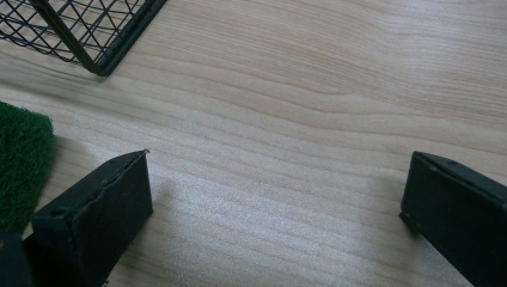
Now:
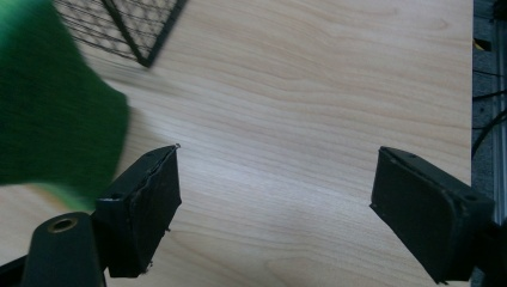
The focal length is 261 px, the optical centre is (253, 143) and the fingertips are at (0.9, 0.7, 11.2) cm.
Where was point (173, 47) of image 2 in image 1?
[146, 47]
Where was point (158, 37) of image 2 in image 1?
[123, 34]
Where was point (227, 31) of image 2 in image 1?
[229, 26]
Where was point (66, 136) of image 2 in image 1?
out of view
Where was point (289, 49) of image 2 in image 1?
[326, 50]
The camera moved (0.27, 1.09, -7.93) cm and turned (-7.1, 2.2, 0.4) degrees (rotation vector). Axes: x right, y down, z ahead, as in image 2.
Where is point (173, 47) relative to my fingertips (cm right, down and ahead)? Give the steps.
In image 1: (146, 47)
Lens distortion: small
Without the rotation = (146, 47) rotated by (7.1, -2.2, -0.4) degrees = (127, 7)
Shift in x = 127 - 173 = -46 px
Pixels from centre = 127 - 253 = -126 px
Depth = (focal length * move right - pixels from centre * move ahead) / shift = (261 * 0.27 - (-126) * (-7.93)) / (-46) = (70.47 - 999.18) / (-46) = -928.71 / (-46) = 20.2 cm
Right of the camera = (x - centre x) * depth / focal length = (173 - 253) * 20.2 / 261 = -6.2 cm
Down from the camera = (y - centre y) * depth / focal length = (47 - 143) * 20.2 / 261 = -7.4 cm
Offset = (right, down, depth) - fingertips = (-6.2, -7.4, 20.2) - (0.9, 0.7, 11.2) = (-7.1, -8.1, 9.0) cm
Between the fingers? no
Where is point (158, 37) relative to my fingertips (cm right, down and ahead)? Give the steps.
In image 1: (123, 34)
Lens distortion: small
Without the rotation = (123, 34) rotated by (7.1, -2.2, -0.4) degrees = (100, -8)
Shift in x = 100 - 158 = -58 px
Pixels from centre = 100 - 253 = -153 px
Depth = (focal length * move right - pixels from centre * move ahead) / shift = (261 * 0.27 - (-153) * (-7.93)) / (-58) = (70.47 - 1213.29) / (-58) = -1142.82 / (-58) = 19.7 cm
Right of the camera = (x - centre x) * depth / focal length = (158 - 253) * 19.7 / 261 = -7.2 cm
Down from the camera = (y - centre y) * depth / focal length = (37 - 143) * 19.7 / 261 = -8.0 cm
Offset = (right, down, depth) - fingertips = (-7.2, -8.0, 19.7) - (0.9, 0.7, 11.2) = (-8.1, -8.7, 8.5) cm
Between the fingers? no
